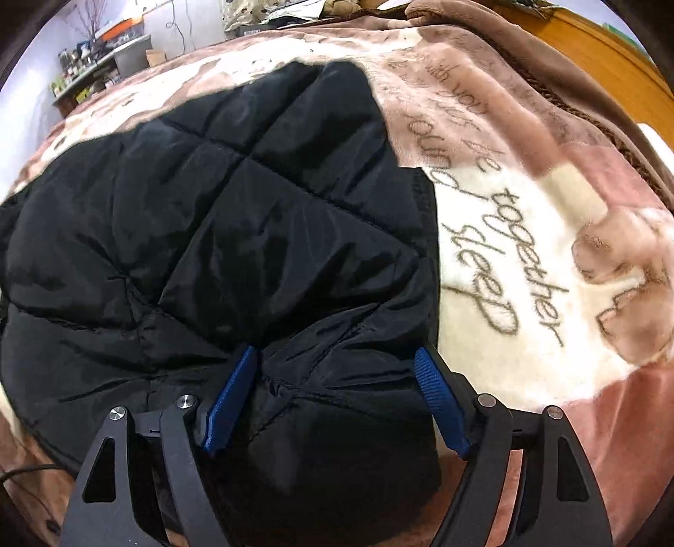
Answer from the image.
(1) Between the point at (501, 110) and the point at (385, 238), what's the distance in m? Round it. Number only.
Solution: 0.27
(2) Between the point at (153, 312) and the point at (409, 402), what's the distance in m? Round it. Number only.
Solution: 0.14
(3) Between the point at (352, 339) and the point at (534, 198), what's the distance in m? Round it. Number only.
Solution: 0.23
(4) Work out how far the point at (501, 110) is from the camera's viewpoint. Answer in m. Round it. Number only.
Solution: 0.21
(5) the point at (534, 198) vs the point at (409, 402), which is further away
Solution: point at (534, 198)
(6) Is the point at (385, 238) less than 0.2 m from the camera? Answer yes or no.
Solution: yes
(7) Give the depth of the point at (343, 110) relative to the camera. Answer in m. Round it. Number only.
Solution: 0.13
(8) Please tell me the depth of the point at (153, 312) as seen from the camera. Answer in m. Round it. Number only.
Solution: 0.12
